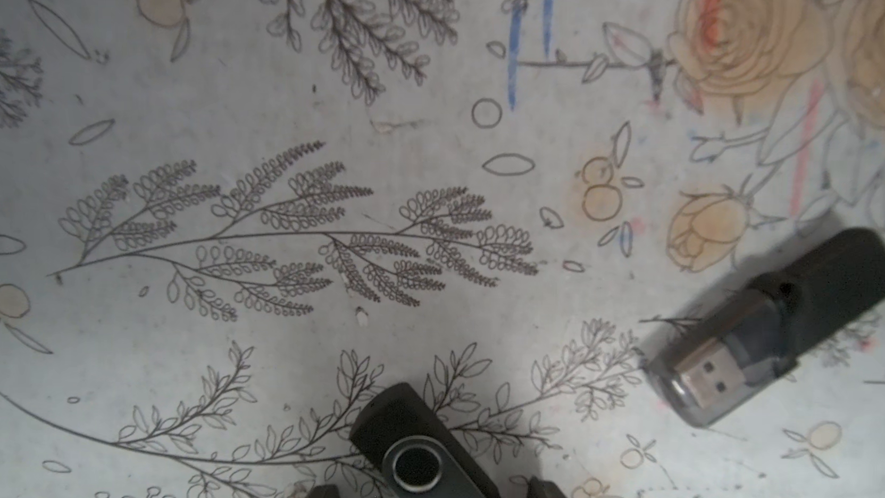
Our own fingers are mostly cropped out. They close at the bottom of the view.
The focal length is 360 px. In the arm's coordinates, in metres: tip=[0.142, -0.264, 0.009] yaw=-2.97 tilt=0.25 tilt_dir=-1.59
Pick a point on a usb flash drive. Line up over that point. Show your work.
Usb flash drive: pixel (442, 492)
Spot straight below the gripper: (424, 494)
Gap right in the picture ≈ 0.004 m
Gap up in the picture ≈ 0.007 m
Picture right, in the arm's axes = (cos(yaw), sin(yaw)) = (cos(-2.97), sin(-2.97)) = (-0.985, -0.171)
Picture up, in the arm's axes = (-sin(yaw), cos(yaw)) = (0.171, -0.985)
Move = gap right × picture right + gap up × picture up = 0.004 × (-0.985, -0.171) + 0.007 × (0.171, -0.985) = (-0.003, -0.008) m
Goal = tip + move = (0.142, -0.264) + (-0.003, -0.008) = (0.139, -0.272) m
Length of the move = √((-0.003)² + (-0.008)²) = 0.009 m
Already lined up (within 0.02 m)? 0.009 < 0.02, so yes
